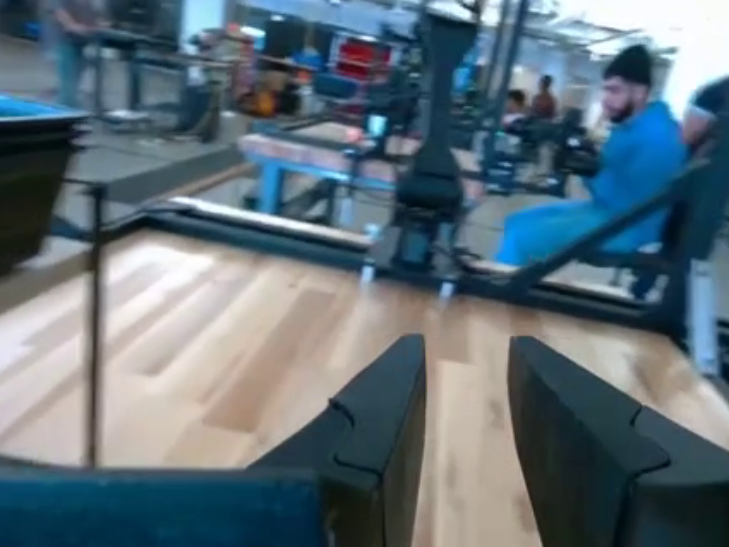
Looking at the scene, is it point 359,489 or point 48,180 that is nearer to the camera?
point 359,489

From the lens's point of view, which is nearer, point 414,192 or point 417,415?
point 417,415

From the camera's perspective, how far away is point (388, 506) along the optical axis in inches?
2.41

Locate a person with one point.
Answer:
(638,156)

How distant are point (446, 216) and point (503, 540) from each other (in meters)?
0.470

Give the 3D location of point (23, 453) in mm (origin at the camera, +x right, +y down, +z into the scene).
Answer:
(-208, 111, 366)

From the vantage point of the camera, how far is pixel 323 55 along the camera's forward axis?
4.036 metres

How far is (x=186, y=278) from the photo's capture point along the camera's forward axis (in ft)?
2.178

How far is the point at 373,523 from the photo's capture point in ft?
0.169

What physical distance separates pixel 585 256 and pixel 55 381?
0.616 metres

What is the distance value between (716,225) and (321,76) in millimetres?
3712

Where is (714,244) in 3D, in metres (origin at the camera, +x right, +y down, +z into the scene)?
(0.472, -0.039, 0.698)

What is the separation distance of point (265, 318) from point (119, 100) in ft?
13.894

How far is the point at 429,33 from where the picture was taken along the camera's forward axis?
750mm

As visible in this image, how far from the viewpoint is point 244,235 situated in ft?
2.671

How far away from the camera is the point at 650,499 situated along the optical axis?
0.174 feet

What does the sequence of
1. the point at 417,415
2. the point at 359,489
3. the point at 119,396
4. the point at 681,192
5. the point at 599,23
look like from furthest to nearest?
the point at 599,23, the point at 681,192, the point at 119,396, the point at 417,415, the point at 359,489

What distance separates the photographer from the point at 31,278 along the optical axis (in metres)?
0.255
